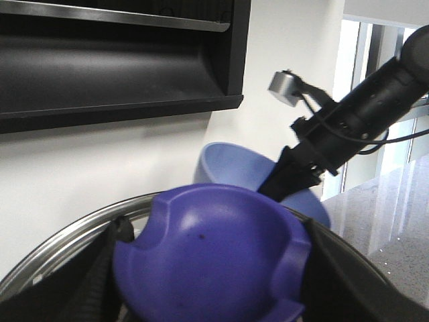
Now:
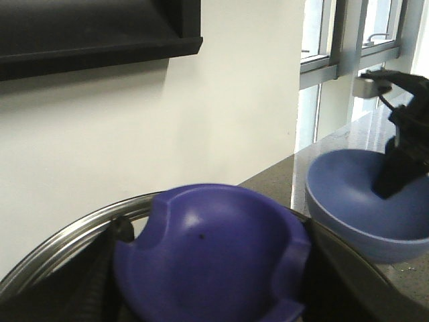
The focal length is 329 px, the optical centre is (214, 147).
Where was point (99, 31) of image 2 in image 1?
[162, 89]
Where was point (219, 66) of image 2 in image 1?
[255, 118]
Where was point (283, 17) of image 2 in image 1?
[315, 78]
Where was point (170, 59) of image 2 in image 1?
[213, 112]
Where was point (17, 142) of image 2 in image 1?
[85, 173]
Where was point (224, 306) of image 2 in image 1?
moved
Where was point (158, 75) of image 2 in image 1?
[201, 124]
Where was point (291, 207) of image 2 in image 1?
hidden
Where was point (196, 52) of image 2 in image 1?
[237, 107]
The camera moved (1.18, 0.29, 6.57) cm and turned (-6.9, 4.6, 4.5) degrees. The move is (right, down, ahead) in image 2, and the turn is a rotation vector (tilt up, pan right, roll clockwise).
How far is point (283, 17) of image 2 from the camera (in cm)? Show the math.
In image 1: (315, 78)
Lens distortion: small
Corrected for the turn = (315, 78) rotated by (6.9, -4.6, -4.5) degrees = (282, 30)
Disparity in y = 30 - 17 = 13 px
Pixels from centre = 30 - 147 = -117 px
Depth = (focal length · move down - pixels from centre · move ahead) / disparity = (329 · 0.29 - (-117) · 6.57) / 13 = (95.41 - (-768.69)) / 13 = 864.1 / 13 = 66.5 cm
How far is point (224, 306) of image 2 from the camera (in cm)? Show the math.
In image 1: it moved, so can't triangulate
Depth by eye ≈ 9.3 cm
